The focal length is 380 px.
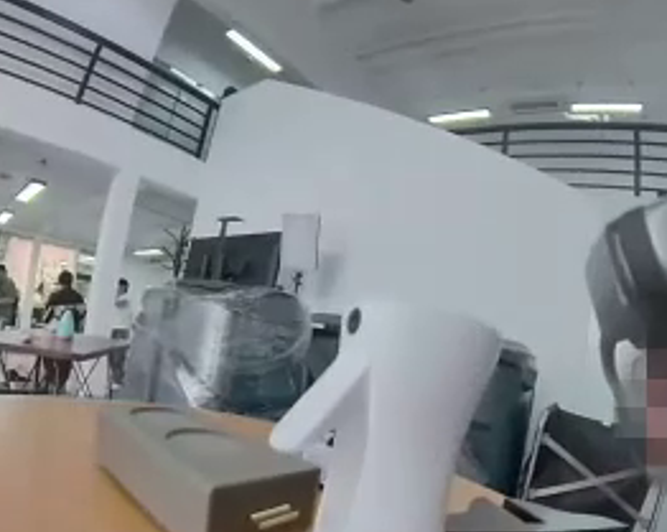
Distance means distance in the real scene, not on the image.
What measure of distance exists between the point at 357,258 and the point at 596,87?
7050 millimetres

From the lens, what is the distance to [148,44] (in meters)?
5.52

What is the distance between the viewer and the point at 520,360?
1.89m

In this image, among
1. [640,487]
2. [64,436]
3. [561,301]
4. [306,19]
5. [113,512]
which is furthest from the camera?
[306,19]

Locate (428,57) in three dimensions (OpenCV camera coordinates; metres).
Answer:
(1.925, -4.484, 7.971)

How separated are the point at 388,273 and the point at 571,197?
1.71 metres

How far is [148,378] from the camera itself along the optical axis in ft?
5.67

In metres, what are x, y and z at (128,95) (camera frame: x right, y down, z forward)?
(-2.933, -2.605, 5.363)

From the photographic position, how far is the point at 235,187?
5289 mm

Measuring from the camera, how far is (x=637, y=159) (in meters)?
4.40

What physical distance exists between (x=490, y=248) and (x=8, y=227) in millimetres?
9274

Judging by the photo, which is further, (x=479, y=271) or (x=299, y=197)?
(x=299, y=197)

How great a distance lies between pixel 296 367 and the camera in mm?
1847

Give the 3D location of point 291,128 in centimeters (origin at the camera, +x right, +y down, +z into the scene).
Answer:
(-52.6, -174.7, 496.5)

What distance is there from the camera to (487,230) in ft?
10.47

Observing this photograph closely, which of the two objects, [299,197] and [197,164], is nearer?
[299,197]

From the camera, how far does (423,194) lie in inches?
142.85

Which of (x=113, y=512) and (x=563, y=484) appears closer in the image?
(x=113, y=512)

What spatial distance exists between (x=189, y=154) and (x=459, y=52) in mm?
5620

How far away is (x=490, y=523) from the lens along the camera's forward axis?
0.41 m

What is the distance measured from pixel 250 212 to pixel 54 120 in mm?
2775

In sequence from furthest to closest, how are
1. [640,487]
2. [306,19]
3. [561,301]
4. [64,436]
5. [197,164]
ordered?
[306,19] > [197,164] > [561,301] > [640,487] > [64,436]

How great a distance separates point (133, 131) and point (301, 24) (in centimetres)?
418.1
